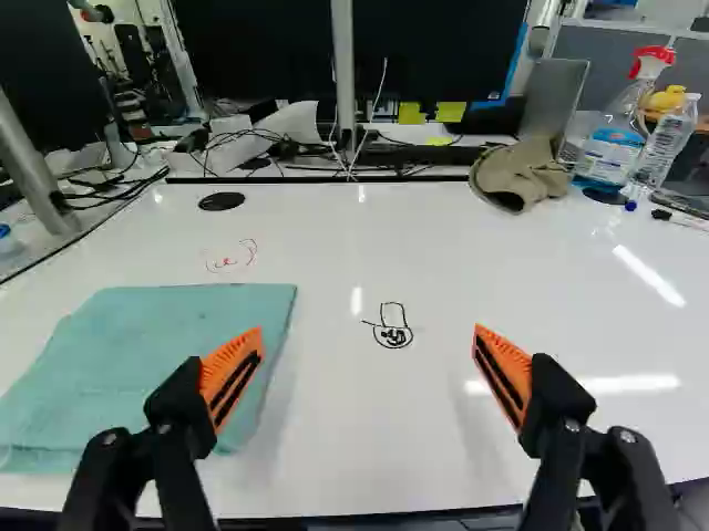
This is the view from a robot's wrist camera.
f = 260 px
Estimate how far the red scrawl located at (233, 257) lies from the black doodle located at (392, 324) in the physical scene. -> About 26.0 cm, straight-line.
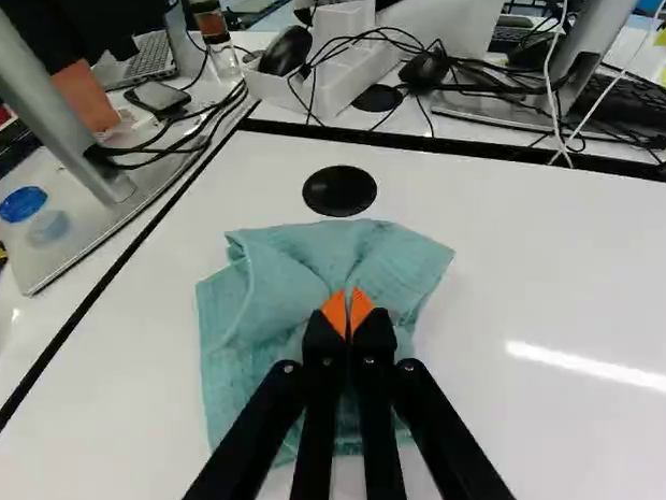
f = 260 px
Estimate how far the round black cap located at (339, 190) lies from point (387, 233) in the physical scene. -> About 10.1 cm, straight-line.
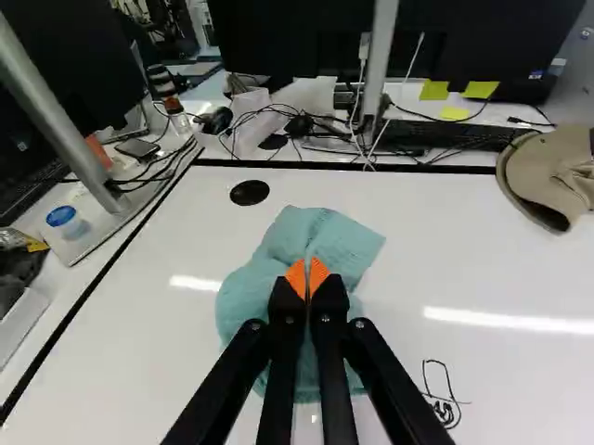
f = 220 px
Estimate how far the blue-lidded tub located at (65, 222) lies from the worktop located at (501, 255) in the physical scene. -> About 84.3 cm, straight-line.
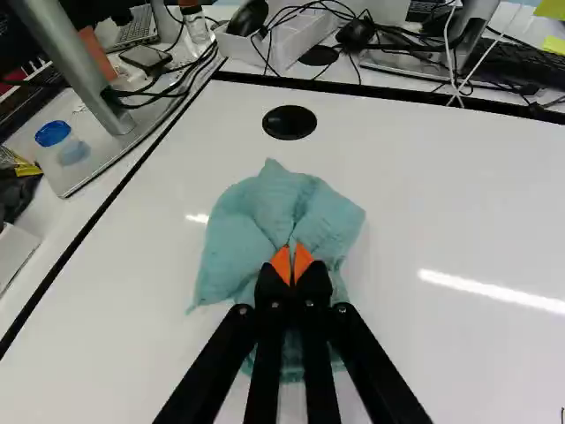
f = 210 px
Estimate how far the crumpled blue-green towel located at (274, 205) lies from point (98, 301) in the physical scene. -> About 19.6 cm, straight-line.
